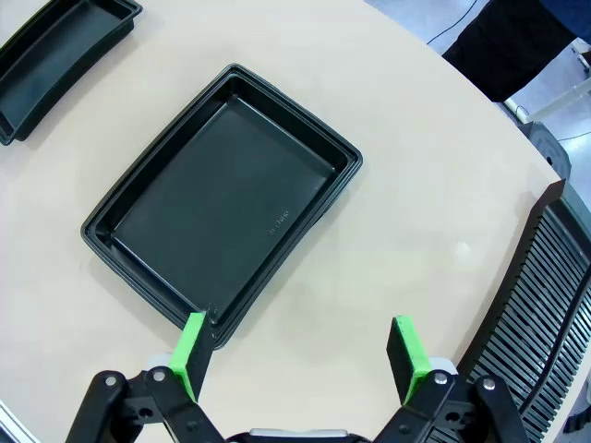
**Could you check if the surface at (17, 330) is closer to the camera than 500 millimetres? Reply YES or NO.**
YES

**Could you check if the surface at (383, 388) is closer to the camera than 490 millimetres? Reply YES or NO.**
YES

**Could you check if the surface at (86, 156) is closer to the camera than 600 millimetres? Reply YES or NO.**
YES

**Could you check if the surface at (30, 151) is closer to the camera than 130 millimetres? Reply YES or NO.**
NO

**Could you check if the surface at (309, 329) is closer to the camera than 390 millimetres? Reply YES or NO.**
YES

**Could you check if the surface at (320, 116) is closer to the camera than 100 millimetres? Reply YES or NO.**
NO

